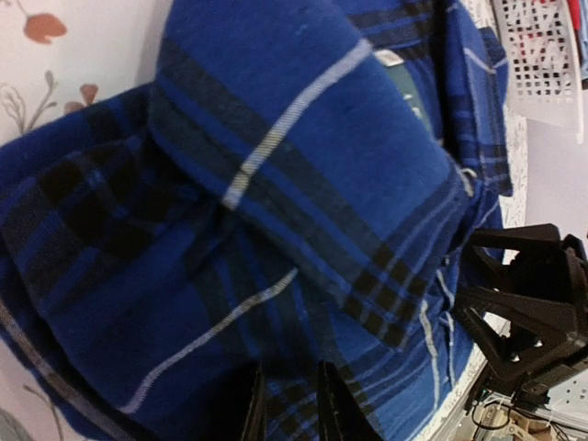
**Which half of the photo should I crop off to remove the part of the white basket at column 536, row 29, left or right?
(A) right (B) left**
(A)

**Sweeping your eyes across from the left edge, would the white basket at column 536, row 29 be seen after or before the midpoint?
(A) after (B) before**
(A)

